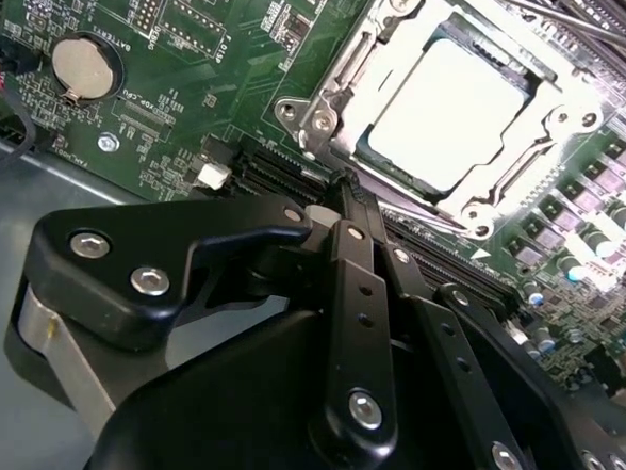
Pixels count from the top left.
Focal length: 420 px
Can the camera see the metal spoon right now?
no
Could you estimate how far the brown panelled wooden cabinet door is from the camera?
I can't see the brown panelled wooden cabinet door here.
